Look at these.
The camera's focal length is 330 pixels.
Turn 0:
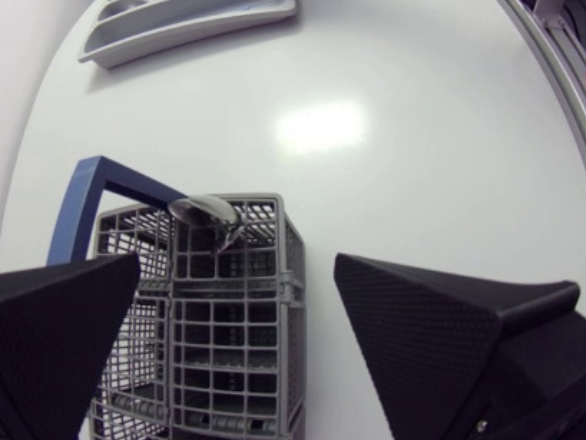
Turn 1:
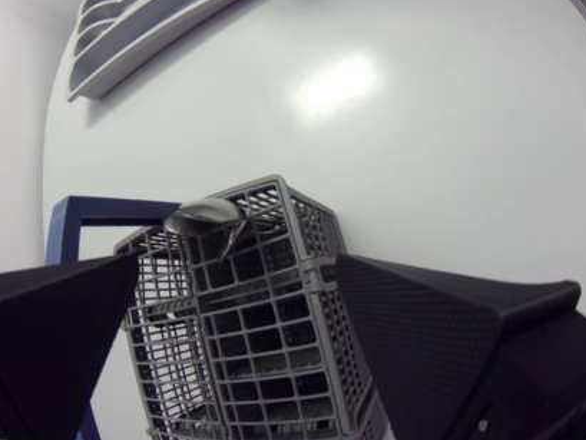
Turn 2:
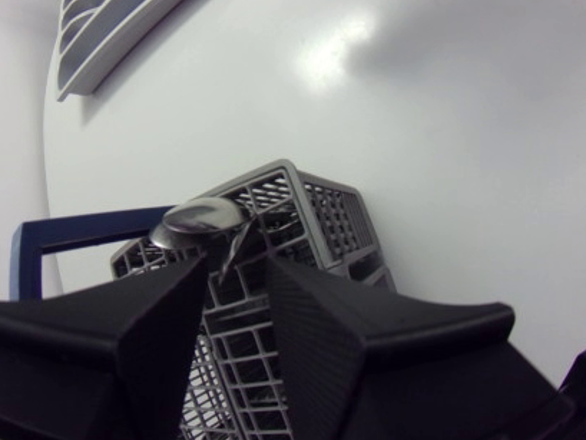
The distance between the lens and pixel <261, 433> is 13.9 centimetres.
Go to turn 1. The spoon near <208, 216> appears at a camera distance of 16.2 centimetres.
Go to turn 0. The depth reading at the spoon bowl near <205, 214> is 18.3 centimetres.
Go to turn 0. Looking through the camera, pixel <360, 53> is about 35.9 centimetres away.
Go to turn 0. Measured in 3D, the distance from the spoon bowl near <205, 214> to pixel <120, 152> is 28.4 centimetres.
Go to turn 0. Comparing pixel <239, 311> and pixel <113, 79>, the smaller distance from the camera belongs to pixel <239, 311>.
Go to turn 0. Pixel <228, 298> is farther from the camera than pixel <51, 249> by 8.3 centimetres.
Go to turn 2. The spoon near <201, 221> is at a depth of 12.7 centimetres.
